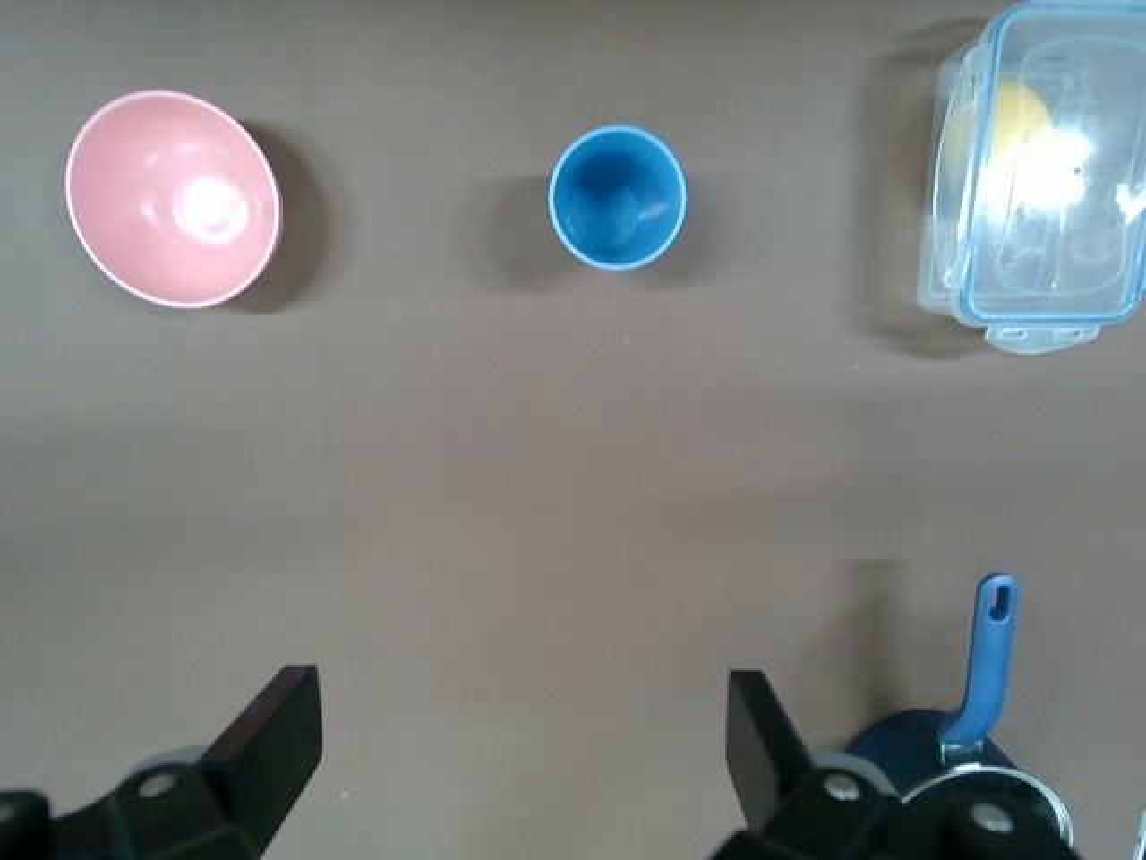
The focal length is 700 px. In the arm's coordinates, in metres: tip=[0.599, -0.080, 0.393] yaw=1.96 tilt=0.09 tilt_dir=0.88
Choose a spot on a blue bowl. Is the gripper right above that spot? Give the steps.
Blue bowl: at (618, 196)
Spot straight below the gripper: (537, 410)
Gap right in the image ~ 0.064 m
Gap up in the image ~ 0.163 m
Image right, in the arm's axes = (cos(yaw), sin(yaw)) = (cos(1.96), sin(1.96)) = (-0.379, 0.925)
Image up, in the arm's axes = (-sin(yaw), cos(yaw)) = (-0.925, -0.379)
Move = gap right * image right + gap up * image up = 0.064 * (-0.379, 0.925) + 0.163 * (-0.925, -0.379) = (-0.175, -0.003) m
New position = tip + move = (0.599, -0.080) + (-0.175, -0.003) = (0.424, -0.083) m
Distance to move = sqrt((-0.175)**2 + (-0.003)**2) = 0.175 m
Lined up (within 0.02 m)? 0.175 >= 0.02, so no
